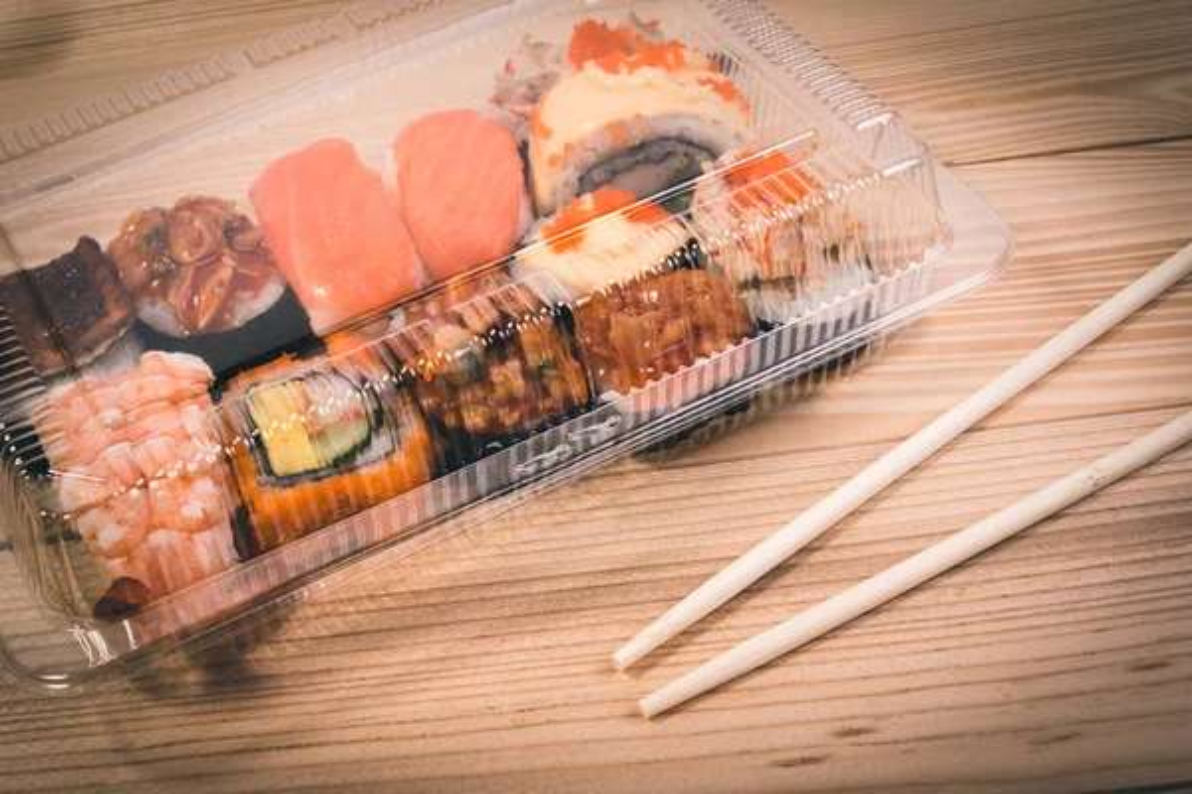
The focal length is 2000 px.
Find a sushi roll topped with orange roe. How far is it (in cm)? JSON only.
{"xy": [630, 116], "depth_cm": 52.6}
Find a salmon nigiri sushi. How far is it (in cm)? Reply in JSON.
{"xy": [334, 233], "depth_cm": 51.3}
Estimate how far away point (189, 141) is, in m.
0.55
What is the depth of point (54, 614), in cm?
47.4
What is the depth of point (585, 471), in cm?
51.1
